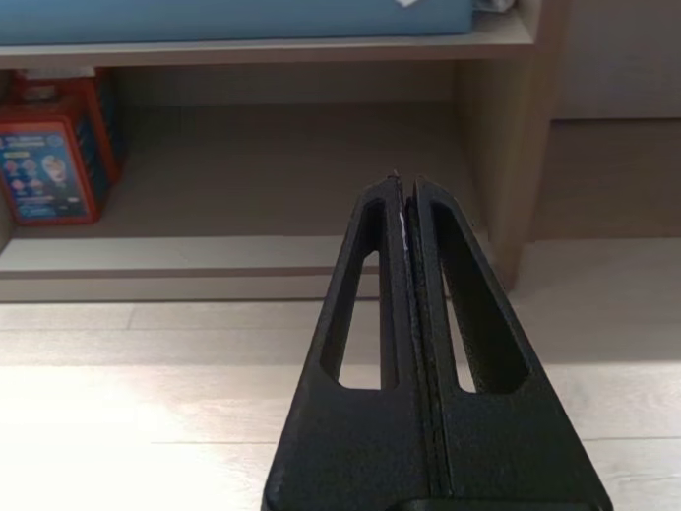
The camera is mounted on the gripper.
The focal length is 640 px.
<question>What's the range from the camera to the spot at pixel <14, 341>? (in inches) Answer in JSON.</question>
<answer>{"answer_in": 38}</answer>
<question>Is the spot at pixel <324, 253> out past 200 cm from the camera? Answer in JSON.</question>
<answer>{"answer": false}</answer>
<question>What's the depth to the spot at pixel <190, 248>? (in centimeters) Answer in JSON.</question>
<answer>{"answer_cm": 101}</answer>
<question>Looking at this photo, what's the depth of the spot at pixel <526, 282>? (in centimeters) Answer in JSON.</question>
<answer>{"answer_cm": 104}</answer>
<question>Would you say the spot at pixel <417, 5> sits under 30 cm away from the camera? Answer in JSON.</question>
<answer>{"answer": false}</answer>
